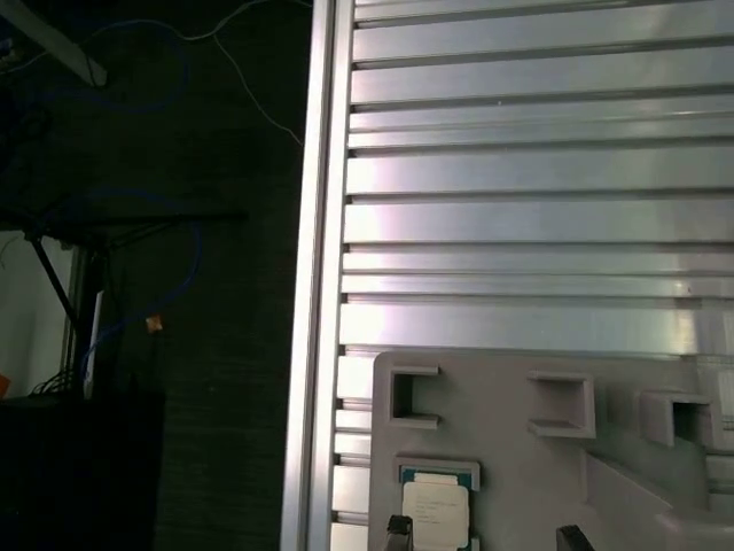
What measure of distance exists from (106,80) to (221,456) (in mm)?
1089

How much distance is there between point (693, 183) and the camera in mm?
326

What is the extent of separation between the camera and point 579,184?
0.334 m

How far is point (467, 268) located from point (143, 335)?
41.53 inches

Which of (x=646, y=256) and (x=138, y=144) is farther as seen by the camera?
(x=138, y=144)

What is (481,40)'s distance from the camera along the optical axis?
35.0 centimetres

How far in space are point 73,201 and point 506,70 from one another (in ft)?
4.170

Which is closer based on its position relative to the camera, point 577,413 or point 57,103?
point 577,413

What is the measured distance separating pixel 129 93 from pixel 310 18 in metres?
0.548

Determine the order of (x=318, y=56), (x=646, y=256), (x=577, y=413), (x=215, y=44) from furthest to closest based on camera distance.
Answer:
(x=215, y=44)
(x=318, y=56)
(x=646, y=256)
(x=577, y=413)

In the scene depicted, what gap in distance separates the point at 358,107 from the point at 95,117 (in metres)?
1.217

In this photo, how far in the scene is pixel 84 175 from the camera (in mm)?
1239

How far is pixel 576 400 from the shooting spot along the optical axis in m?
0.308

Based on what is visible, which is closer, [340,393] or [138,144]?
[340,393]

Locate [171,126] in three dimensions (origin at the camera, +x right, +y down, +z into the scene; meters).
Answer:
(-0.534, -0.421, 1.232)

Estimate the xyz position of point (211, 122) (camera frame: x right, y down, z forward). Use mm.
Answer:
(-421, -429, 1223)

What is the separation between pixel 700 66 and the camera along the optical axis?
334mm

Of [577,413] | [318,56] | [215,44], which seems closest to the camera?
[577,413]

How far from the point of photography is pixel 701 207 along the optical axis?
32.4 centimetres

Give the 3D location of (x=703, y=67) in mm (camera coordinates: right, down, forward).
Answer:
(250, -159, 333)

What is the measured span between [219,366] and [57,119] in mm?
853

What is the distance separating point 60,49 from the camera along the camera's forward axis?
4.032 feet

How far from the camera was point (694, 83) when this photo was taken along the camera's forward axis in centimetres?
33.3
